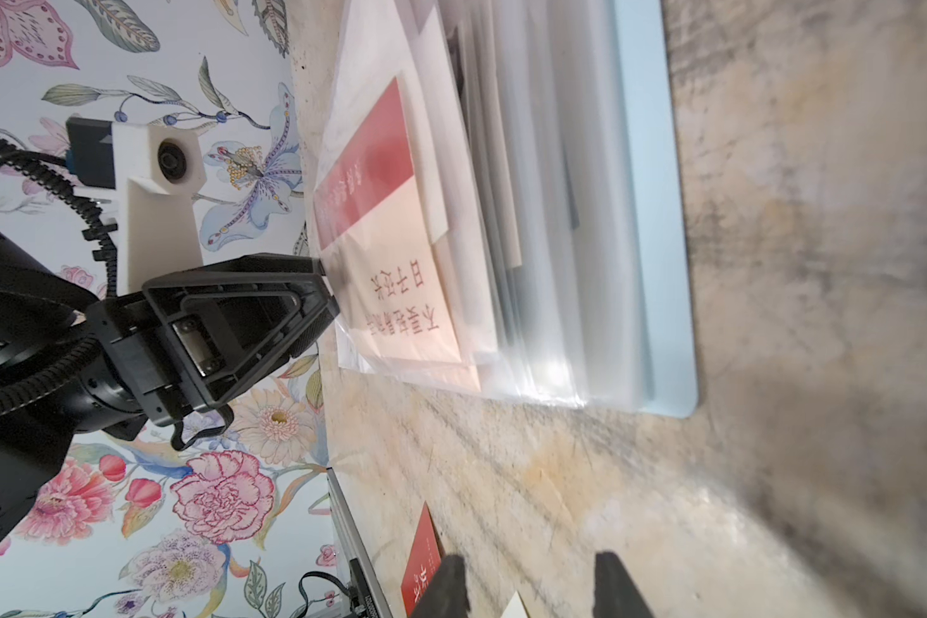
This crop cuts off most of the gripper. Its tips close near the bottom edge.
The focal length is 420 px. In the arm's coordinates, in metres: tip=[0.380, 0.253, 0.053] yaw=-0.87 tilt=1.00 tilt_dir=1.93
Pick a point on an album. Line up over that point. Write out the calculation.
Album: pixel (651, 176)
Spot straight below the gripper: (654, 523)
Offset right in the picture ≈ -0.004 m
Offset up in the picture ≈ 0.086 m
Picture right, in the arm's axes = (cos(yaw), sin(yaw)) = (cos(-0.87), sin(-0.87)) = (0.645, -0.764)
Picture up, in the arm's axes = (-sin(yaw), cos(yaw)) = (0.764, 0.645)
Move = offset right × picture right + offset up × picture up = -0.004 × (0.645, -0.764) + 0.086 × (0.764, 0.645) = (0.063, 0.059) m
Goal = tip + move = (0.380, 0.253) + (0.063, 0.059) = (0.443, 0.312) m
Distance to move = √(0.063² + 0.059²) = 0.086 m
Lined up already (within 0.02 m)? 0.086 ≥ 0.02, so no
